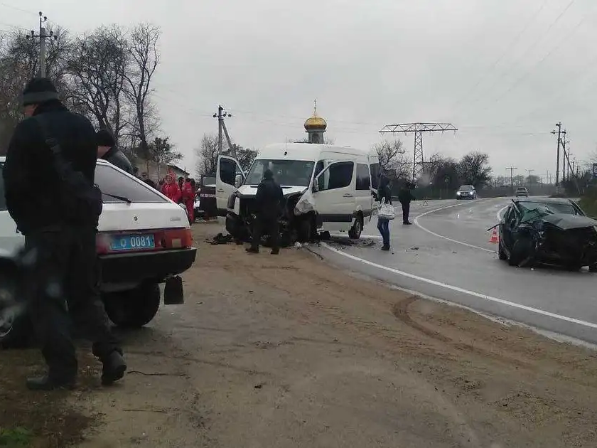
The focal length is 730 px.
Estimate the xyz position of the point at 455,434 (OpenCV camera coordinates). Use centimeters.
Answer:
(96, 128, 438)

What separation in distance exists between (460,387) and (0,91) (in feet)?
88.8

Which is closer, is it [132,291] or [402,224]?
[132,291]

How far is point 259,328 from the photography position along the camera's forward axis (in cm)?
737

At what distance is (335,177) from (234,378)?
1399 cm

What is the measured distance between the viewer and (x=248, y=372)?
18.7 feet

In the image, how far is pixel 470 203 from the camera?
6354 cm

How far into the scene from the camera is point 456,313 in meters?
8.75

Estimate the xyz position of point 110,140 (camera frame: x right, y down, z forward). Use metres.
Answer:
(-1.98, -0.88, 7.75)

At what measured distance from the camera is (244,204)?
17.5m

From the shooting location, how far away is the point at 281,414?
474 centimetres

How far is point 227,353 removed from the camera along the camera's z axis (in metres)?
6.37

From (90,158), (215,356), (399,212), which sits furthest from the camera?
(399,212)

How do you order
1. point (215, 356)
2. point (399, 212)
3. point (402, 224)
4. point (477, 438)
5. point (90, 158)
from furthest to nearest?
point (399, 212), point (402, 224), point (215, 356), point (90, 158), point (477, 438)

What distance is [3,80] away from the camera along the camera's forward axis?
101ft

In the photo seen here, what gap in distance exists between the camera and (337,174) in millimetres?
19363

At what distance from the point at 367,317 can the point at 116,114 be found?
5120cm

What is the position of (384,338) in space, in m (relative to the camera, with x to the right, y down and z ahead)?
(0.84, 1.11, 6.99)

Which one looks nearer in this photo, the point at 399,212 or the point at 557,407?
the point at 557,407

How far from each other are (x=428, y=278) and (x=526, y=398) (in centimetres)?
758

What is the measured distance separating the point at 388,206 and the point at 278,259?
4.47 meters

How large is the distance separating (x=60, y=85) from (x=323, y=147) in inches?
1151

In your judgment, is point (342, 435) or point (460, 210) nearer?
point (342, 435)
